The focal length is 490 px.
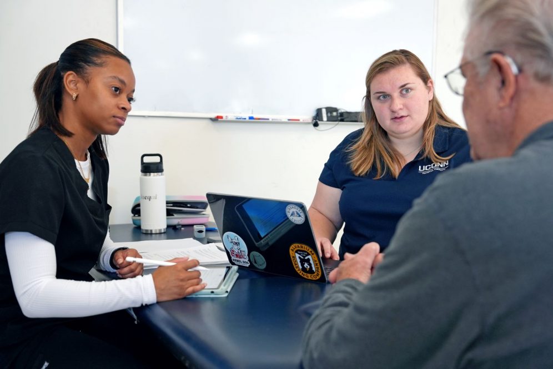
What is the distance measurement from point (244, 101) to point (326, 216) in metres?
0.99

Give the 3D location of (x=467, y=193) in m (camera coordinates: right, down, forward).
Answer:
(0.21, 0.01, 0.53)

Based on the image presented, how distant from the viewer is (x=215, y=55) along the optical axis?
2467mm

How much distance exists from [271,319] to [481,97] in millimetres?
516

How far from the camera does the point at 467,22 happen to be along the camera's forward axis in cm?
68

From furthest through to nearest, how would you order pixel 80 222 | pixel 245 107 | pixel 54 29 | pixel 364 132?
pixel 245 107, pixel 54 29, pixel 364 132, pixel 80 222

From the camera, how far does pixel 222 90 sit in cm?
250

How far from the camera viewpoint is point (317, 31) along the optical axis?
2.69 meters

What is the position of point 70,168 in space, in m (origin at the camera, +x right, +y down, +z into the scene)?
(-0.51, -0.04, 1.21)

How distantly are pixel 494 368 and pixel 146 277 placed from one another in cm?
73

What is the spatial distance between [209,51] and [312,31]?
607 mm

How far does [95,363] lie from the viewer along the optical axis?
103 cm

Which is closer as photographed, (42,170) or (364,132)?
(42,170)

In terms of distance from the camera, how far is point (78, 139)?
1358 millimetres

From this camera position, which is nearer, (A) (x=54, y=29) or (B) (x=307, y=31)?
(A) (x=54, y=29)

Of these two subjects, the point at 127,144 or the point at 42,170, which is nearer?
the point at 42,170

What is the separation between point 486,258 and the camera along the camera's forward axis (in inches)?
20.6

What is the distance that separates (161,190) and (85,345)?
940 millimetres

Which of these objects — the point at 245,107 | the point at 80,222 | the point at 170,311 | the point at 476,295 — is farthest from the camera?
the point at 245,107

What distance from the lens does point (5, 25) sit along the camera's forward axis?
2.11m

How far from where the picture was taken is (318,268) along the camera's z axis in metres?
1.13

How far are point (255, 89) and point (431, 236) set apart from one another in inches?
83.7

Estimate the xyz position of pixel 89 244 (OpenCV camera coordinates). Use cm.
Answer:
(-48, 16, 125)
